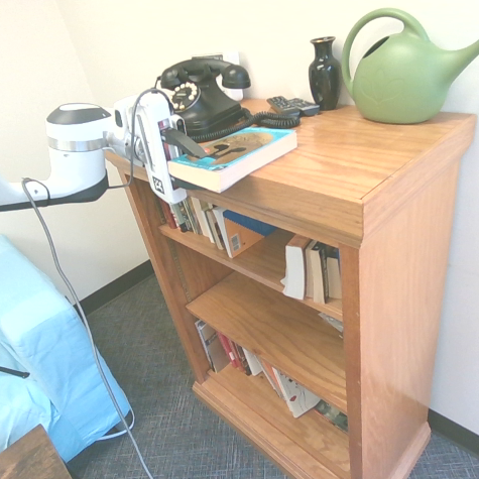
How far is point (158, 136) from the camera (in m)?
0.665
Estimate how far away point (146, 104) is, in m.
0.633
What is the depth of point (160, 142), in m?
0.672
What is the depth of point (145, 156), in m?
0.728
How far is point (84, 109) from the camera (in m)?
0.700
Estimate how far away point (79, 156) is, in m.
0.709
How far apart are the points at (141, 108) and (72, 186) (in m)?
0.206
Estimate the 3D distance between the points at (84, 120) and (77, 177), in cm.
10.4
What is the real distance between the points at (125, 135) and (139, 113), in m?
0.060
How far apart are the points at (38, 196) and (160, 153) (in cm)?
21.9
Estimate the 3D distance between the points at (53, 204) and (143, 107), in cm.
24.3
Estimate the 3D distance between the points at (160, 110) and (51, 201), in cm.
25.6
